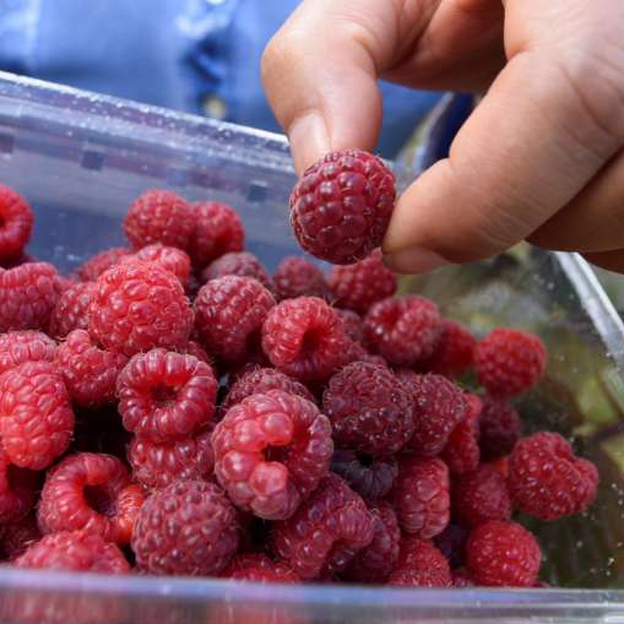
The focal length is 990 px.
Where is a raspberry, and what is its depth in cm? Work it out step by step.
Pixel: (271, 452)
Edge pixels: (242, 506), (299, 400)
Size in the image = sqrt((299 - 242)^2 + (506 - 400)^2) = 120 px
Real size: about 2.5 cm
Depth = focal length * real size / size in the image = 990 * 2.5 / 120 = 20.6 cm
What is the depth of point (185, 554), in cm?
19.2
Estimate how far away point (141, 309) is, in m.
0.225
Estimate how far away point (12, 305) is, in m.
0.249
